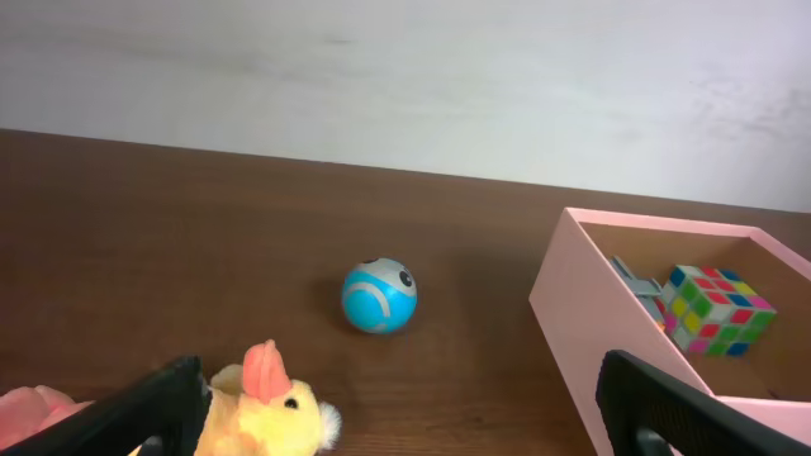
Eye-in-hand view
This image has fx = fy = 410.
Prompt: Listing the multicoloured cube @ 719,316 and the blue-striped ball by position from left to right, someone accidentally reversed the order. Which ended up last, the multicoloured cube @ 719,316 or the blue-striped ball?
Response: the blue-striped ball

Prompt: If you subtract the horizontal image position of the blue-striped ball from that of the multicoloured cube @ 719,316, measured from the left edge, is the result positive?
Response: yes

